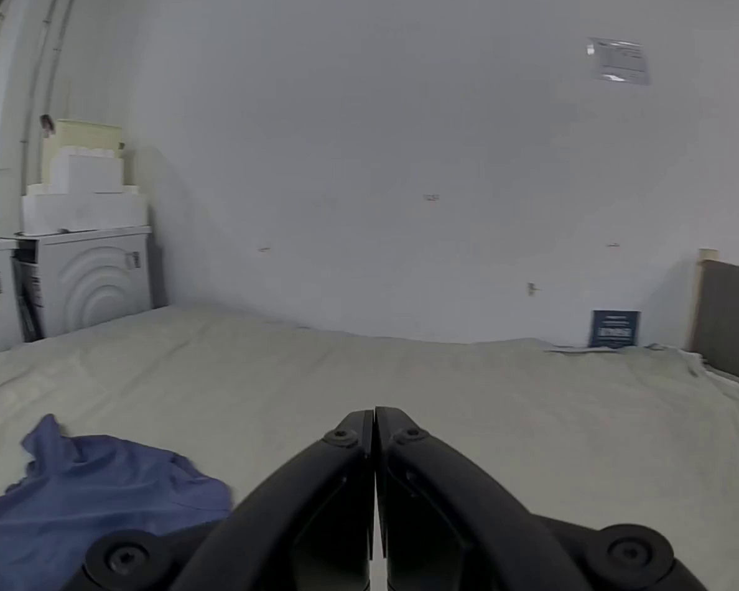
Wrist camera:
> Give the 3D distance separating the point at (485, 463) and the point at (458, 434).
3.7 in.
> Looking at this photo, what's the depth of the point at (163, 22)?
50.1 in.
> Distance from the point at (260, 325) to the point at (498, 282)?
32.5 in.
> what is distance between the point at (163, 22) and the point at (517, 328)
86.7 in.
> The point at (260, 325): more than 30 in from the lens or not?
Yes.
